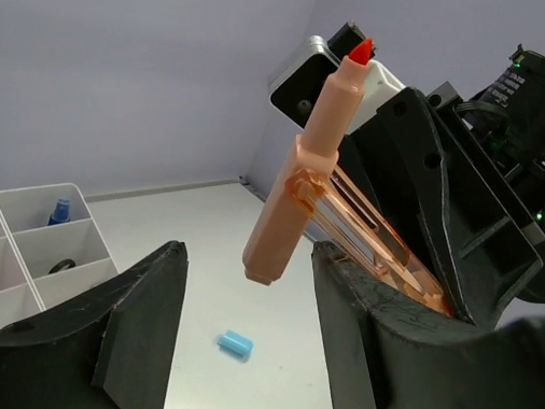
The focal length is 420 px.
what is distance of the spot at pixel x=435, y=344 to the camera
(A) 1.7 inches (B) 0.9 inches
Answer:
A
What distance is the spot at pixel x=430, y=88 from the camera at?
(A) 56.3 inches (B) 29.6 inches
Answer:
B
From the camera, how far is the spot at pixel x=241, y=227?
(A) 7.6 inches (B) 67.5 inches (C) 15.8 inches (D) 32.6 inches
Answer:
D
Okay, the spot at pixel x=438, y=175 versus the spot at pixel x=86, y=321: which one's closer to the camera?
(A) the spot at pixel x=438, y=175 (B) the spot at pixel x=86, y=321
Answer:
B
